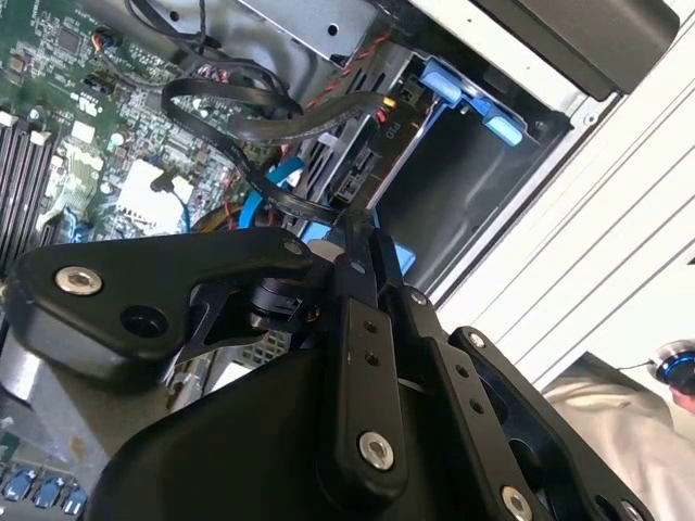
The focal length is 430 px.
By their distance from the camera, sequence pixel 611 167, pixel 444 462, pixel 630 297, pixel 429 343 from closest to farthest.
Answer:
pixel 444 462
pixel 429 343
pixel 611 167
pixel 630 297

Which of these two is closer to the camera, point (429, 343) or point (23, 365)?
point (23, 365)

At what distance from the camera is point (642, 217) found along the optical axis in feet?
1.202

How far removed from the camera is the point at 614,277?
1.309ft

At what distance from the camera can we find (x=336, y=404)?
2.84 inches

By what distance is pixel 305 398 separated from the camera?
0.260 ft

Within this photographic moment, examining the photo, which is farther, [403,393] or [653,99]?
[653,99]

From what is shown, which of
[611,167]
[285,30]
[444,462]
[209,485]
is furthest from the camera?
[611,167]

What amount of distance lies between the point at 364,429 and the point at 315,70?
0.922 feet

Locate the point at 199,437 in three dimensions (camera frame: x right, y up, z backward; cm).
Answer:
(-2.2, -2.6, -6.3)

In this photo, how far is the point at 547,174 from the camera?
0.573 feet

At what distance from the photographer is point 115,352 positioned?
65 mm

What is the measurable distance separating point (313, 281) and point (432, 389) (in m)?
0.041

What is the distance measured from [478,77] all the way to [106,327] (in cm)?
15.9

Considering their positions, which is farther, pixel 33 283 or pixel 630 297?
pixel 630 297

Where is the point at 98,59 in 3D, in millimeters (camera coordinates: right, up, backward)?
(-164, 132, -281)

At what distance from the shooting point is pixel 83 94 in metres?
0.291

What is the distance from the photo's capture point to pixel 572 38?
0.484 feet

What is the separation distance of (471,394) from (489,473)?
0.020m

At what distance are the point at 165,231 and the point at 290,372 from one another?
0.953 feet

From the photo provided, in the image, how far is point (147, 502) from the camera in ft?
0.173

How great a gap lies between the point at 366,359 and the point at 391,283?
47 mm

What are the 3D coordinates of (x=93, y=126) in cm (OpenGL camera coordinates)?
(-17.8, 9.3, -30.1)
